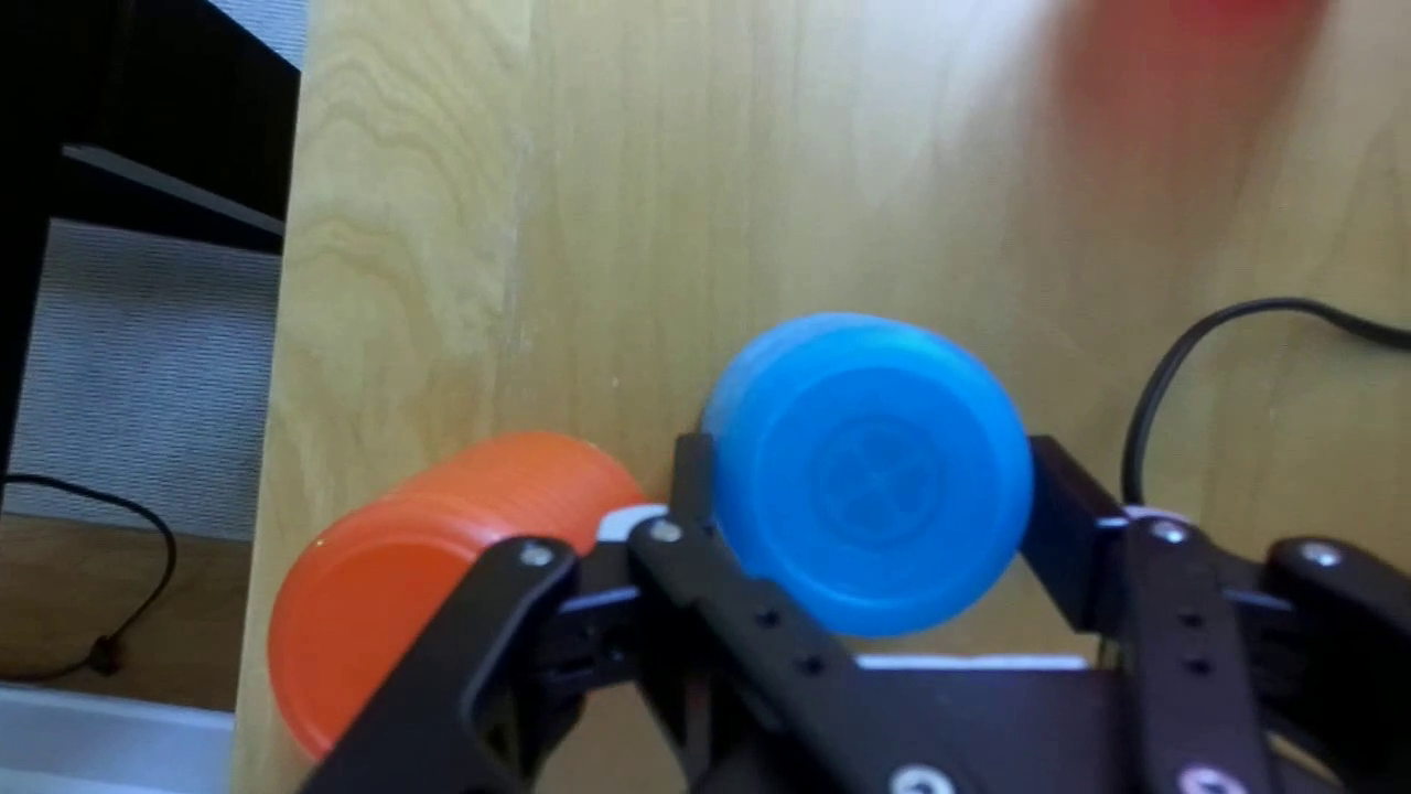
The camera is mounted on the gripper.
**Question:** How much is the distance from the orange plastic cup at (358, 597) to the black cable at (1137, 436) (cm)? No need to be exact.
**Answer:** 19 cm

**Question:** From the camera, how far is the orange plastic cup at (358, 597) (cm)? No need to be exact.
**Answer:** 15 cm

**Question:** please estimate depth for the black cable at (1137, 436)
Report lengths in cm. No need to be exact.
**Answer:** 22 cm

